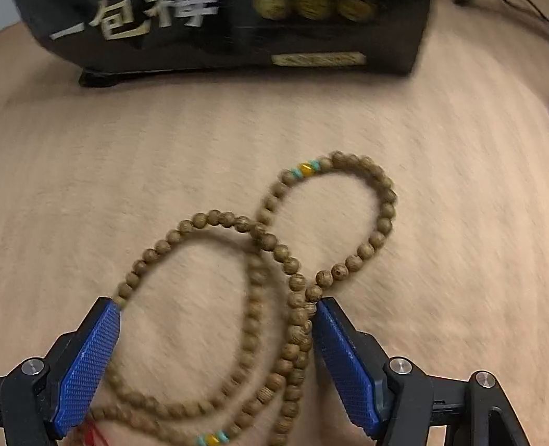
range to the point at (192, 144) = 155mm
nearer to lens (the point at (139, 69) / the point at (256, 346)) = The point at (256, 346)
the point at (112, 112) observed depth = 174mm
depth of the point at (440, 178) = 132mm
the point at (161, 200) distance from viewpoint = 145mm
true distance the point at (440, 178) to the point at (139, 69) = 181mm
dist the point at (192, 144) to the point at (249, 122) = 31mm
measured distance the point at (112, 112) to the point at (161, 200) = 80mm
